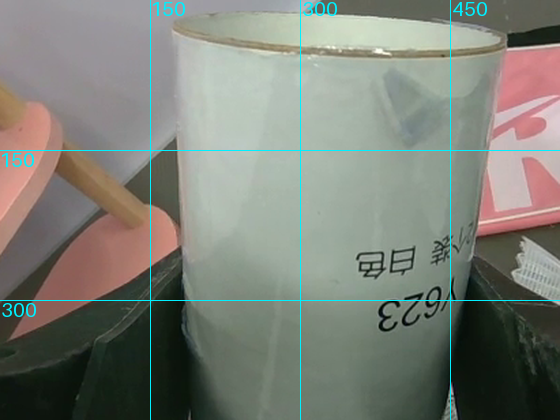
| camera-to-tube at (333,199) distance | 80 millimetres |
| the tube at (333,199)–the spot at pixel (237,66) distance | 24 millimetres |
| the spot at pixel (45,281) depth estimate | 605 millimetres |
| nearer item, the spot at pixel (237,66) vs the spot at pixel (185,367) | the spot at pixel (237,66) |
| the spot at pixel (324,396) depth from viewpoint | 95 millimetres |
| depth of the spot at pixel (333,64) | 71 millimetres |
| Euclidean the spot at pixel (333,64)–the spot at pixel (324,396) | 58 millimetres |
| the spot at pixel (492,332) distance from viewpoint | 98 millimetres |
